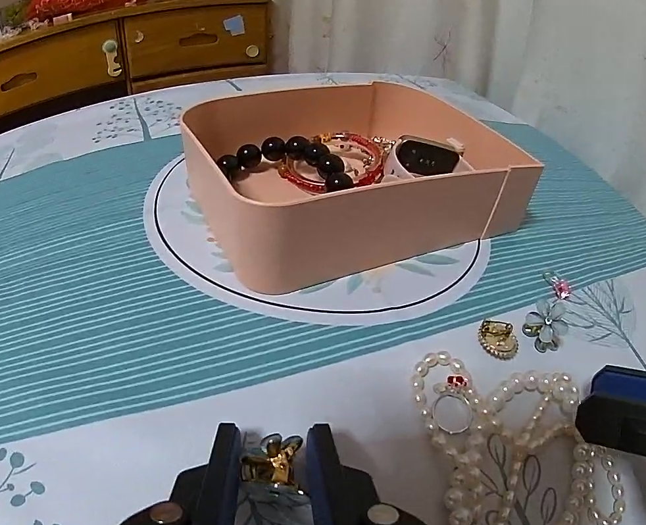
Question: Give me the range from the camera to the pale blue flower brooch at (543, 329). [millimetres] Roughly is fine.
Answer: 176

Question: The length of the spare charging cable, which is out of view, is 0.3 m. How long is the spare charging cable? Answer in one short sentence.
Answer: The spare charging cable is 0.3 m long.

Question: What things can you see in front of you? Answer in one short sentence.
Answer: I can see an open pink box holding bracelets and a watch-like item, pearl-like beads, a ring, small pieces of jewelry, a patterned table covering and a wooden cabinet.

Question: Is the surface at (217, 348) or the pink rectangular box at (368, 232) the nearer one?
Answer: surface at (217, 348)

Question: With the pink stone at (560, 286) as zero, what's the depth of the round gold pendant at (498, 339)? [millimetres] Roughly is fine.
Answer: -43

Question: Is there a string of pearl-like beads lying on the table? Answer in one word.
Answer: Yes

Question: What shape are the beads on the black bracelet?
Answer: Round, like small balls

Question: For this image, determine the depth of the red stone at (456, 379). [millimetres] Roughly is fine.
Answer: 149

